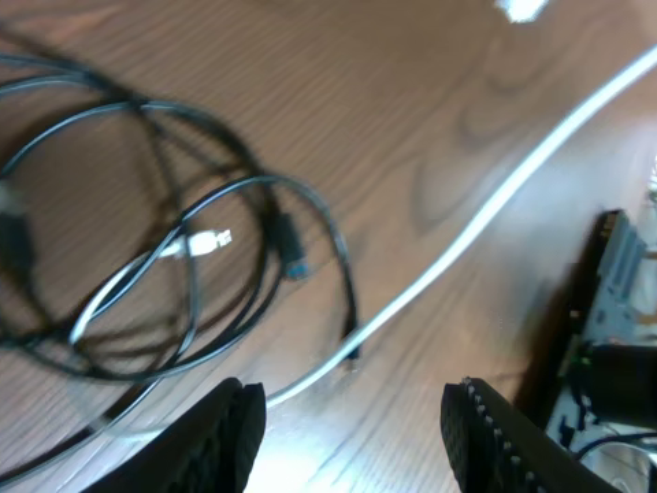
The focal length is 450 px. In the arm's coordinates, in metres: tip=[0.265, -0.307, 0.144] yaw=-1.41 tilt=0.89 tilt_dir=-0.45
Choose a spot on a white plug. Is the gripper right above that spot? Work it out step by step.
White plug: pixel (207, 240)
Spot straight below the gripper: (176, 374)
Error right in the image ≈ 0.010 m
Error up in the image ≈ 0.068 m
Image right, in the arm's axes = (cos(yaw), sin(yaw)) = (cos(-1.41), sin(-1.41)) = (0.160, -0.987)
Image up, in the arm's axes = (-sin(yaw), cos(yaw)) = (0.987, 0.160)
Move = error right × image right + error up × image up = 0.010 × (0.160, -0.987) + 0.068 × (0.987, 0.160) = (0.069, 0.001) m
Target = tip + move = (0.265, -0.307) + (0.069, 0.001) = (0.334, -0.306) m
Distance to move = √(0.069² + 0.001²) = 0.069 m
Lined up (within 0.02 m)? 0.069 ≥ 0.02, so no
